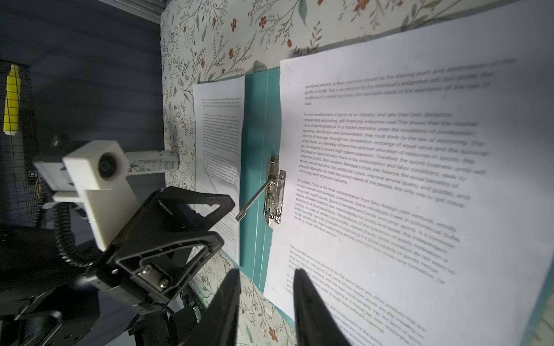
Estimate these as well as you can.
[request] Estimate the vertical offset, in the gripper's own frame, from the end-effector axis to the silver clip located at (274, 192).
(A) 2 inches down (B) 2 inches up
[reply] A
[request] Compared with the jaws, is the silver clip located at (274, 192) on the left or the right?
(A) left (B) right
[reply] B
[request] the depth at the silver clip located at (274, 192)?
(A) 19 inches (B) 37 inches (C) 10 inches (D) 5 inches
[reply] C
